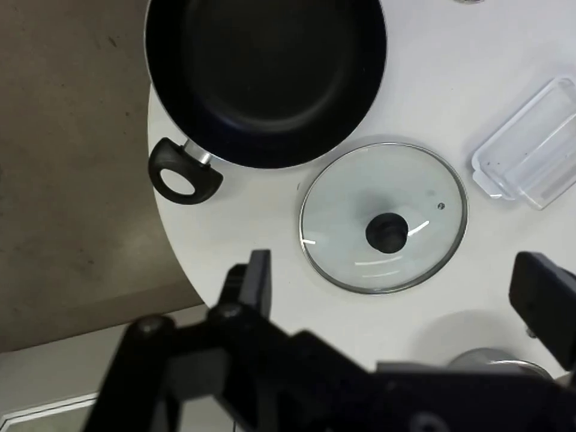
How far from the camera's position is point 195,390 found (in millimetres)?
114

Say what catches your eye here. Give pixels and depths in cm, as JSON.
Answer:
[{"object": "lid", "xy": [342, 198], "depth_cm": 62.8}, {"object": "pot", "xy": [264, 72], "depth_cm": 56.0}]

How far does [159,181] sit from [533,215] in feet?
1.741

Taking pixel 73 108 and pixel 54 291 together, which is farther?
pixel 54 291

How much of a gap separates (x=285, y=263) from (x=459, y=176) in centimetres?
28.6

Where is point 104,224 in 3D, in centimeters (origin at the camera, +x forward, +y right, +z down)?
(144.2, -58.8, 2.6)

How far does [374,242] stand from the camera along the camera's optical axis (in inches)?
24.05

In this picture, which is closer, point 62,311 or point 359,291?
point 359,291

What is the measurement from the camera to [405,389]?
81 millimetres

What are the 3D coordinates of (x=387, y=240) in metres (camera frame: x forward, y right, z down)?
(0.594, 0.136, 0.033)

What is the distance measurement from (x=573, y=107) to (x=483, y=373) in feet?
1.998

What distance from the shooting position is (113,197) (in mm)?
1404

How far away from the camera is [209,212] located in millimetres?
645

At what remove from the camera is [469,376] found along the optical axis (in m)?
0.094

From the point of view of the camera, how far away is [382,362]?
76.6cm

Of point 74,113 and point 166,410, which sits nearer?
point 166,410

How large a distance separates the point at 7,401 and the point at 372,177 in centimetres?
144.8

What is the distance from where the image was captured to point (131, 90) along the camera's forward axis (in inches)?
49.84
